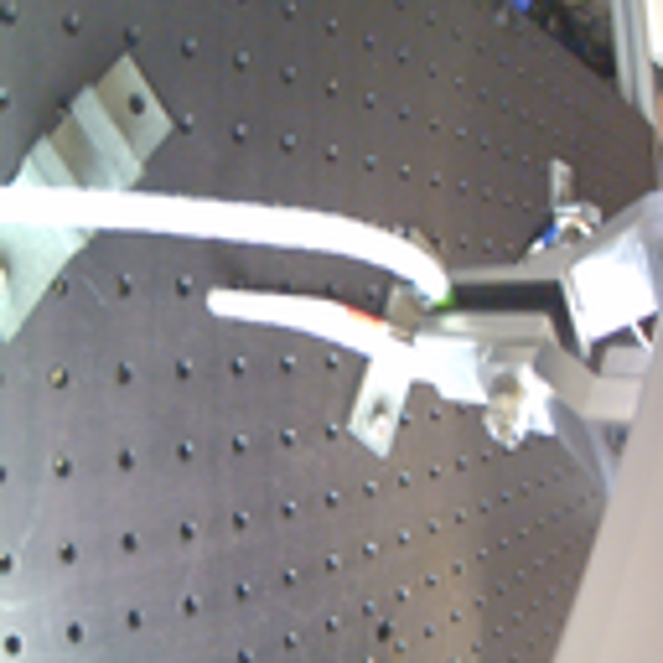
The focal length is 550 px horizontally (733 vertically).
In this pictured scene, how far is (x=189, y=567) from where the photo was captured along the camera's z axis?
217 mm

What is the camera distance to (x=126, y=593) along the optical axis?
0.656ft

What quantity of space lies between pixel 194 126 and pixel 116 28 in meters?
0.044

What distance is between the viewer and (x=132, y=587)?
20.2 cm

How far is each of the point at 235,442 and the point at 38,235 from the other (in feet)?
0.341

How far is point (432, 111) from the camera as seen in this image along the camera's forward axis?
0.306 metres

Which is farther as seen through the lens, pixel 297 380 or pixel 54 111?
pixel 297 380

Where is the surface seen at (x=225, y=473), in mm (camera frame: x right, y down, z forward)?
(-43, 44, 228)

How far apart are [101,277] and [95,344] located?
19 mm

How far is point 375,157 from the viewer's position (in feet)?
0.913

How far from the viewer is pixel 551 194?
388mm

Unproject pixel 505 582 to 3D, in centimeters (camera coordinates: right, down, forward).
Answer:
(12.2, 12.8, 35.4)

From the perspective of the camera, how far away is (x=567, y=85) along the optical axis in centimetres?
41.0

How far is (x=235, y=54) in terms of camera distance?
0.748 ft

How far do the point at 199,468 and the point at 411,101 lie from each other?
0.187m

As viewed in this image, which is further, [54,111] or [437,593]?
[437,593]

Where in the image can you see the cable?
[261,230]

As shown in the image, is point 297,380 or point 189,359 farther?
point 297,380
